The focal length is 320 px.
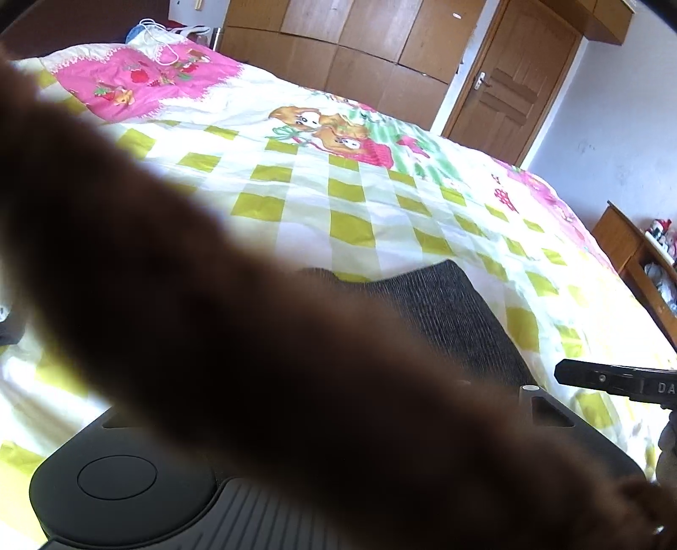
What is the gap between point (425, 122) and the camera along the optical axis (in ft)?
6.751

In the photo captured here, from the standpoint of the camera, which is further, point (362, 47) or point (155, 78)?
point (362, 47)

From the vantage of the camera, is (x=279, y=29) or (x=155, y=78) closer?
(x=155, y=78)

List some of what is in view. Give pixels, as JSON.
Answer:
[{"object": "pants", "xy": [449, 309]}]

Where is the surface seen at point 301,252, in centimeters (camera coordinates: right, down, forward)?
(-3.7, -3.8, 30.6)

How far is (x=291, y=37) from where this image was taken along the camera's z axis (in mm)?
1635

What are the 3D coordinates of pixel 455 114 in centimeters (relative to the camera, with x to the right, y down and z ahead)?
(106.6, -161.0, 240.5)

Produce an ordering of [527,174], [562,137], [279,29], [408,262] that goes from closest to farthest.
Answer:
[408,262] → [527,174] → [279,29] → [562,137]

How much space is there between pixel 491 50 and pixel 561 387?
2997mm

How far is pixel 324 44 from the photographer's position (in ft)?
5.489

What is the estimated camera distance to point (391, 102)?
1.965m

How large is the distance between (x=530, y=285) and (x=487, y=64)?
2.782m

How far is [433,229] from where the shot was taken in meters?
0.432

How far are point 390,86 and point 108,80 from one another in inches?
76.63

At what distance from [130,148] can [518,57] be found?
10.408 feet

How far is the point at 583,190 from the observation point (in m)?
1.901

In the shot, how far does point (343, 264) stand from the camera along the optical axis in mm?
314

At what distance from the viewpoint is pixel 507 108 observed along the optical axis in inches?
90.41
